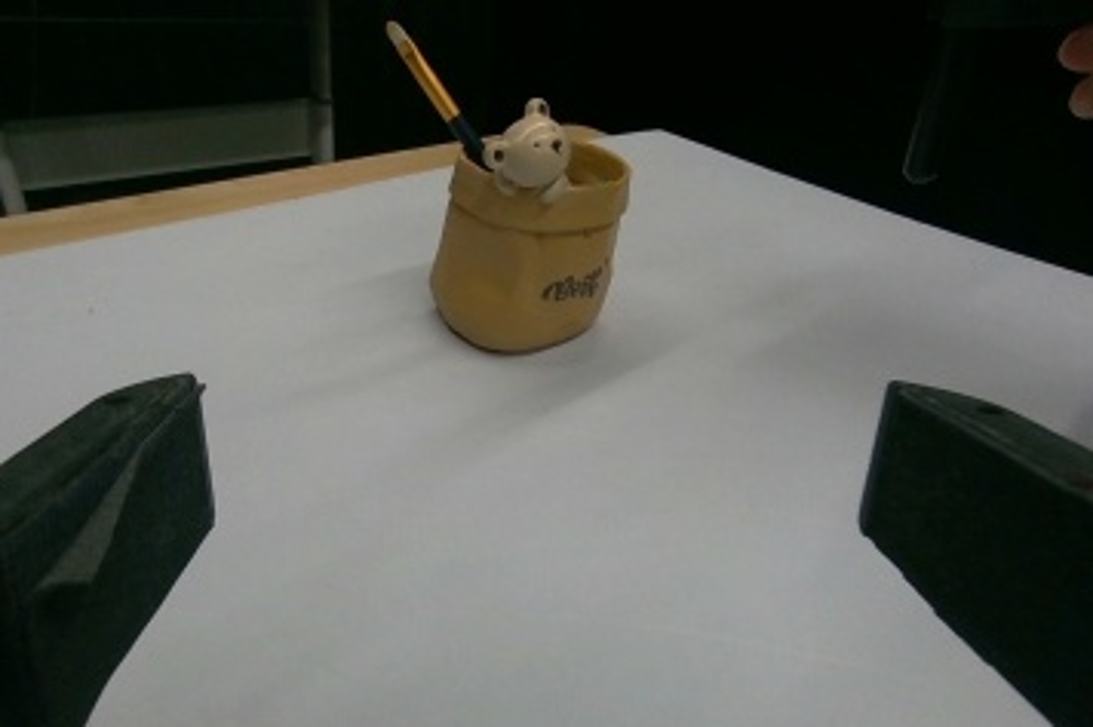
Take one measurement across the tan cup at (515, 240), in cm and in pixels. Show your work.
Physical size: about 7.7 cm
Endpoints: (443, 226), (612, 261)
Size in the image = sqrt((612 - 443)^2 + (261 - 226)^2) = 173 px
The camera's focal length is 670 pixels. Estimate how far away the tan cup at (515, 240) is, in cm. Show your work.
Distance = focal length * physical size / size in the image = 670 * 7.7 / 173 = 29.8 cm
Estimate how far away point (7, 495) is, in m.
0.061
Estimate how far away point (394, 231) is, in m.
0.403
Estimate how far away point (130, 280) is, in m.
0.327
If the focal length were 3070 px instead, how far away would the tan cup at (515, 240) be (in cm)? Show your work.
Distance = focal length * physical size / size in the image = 3070 * 7.7 / 173 = 136.6 cm
